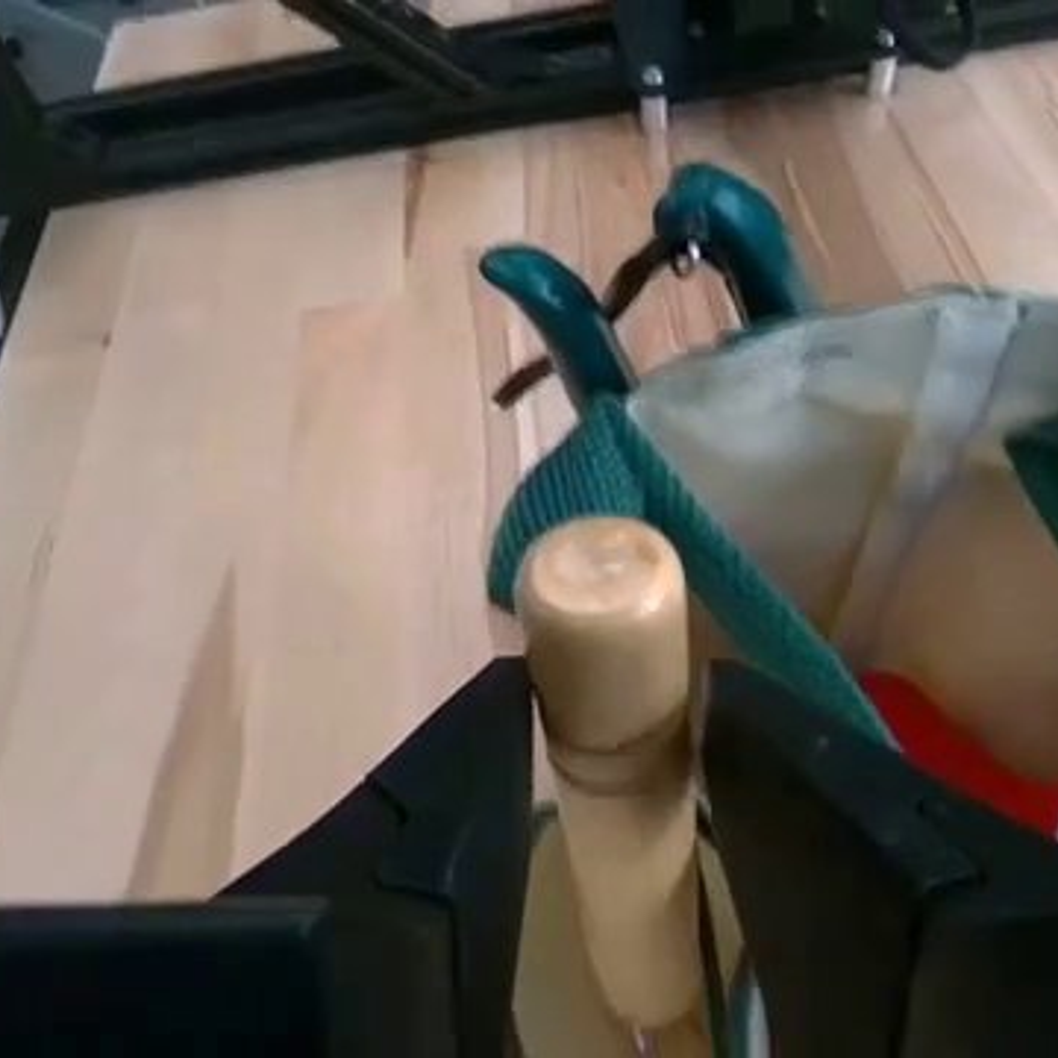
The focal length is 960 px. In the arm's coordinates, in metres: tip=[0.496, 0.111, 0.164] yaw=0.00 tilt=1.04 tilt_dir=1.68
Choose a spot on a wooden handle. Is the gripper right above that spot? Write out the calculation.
Wooden handle: at (598, 577)
Spot straight below the gripper: (636, 693)
Gap right in the picture ~ -0.001 m
Gap up in the picture ~ 0.004 m
Picture right, in the arm's axes = (cos(yaw), sin(yaw)) = (cos(0.00), sin(0.00)) = (1.000, 0.000)
Picture up, in the arm's axes = (-sin(yaw), cos(yaw)) = (0.000, 1.000)
Move = gap right * picture right + gap up * picture up = -0.001 * (1.000, 0.000) + 0.004 * (0.000, 1.000) = (-0.001, 0.004) m
Target = tip + move = (0.496, 0.111) + (-0.001, 0.004) = (0.495, 0.115) m
Distance to move = sqrt((-0.001)**2 + 0.004**2) = 0.004 m
Lined up (within 0.02 m)? 0.004 < 0.02, so yes
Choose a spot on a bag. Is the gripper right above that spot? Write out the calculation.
Bag: at (977, 498)
Spot straight below the gripper: (636, 693)
Gap right in the picture ~ 0.064 m
Gap up in the picture ~ 0.067 m
Picture right, in the arm's axes = (cos(yaw), sin(yaw)) = (cos(0.00), sin(0.00)) = (1.000, 0.000)
Picture up, in the arm's axes = (-sin(yaw), cos(yaw)) = (0.000, 1.000)
Move = gap right * picture right + gap up * picture up = 0.064 * (1.000, 0.000) + 0.067 * (0.000, 1.000) = (0.064, 0.067) m
Target = tip + move = (0.496, 0.111) + (0.064, 0.067) = (0.560, 0.178) m
Distance to move = sqrt(0.064**2 + 0.067**2) = 0.093 m
Lined up (within 0.02 m)? 0.093 >= 0.02, so no
